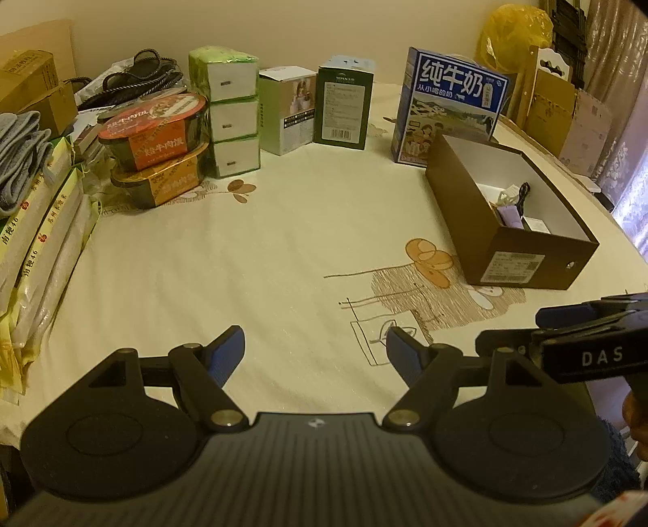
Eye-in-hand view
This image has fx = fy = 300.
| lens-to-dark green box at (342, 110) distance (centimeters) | 66.4 |
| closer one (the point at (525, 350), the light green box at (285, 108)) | point at (525, 350) |
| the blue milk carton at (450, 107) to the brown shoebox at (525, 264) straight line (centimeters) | 39.2 |
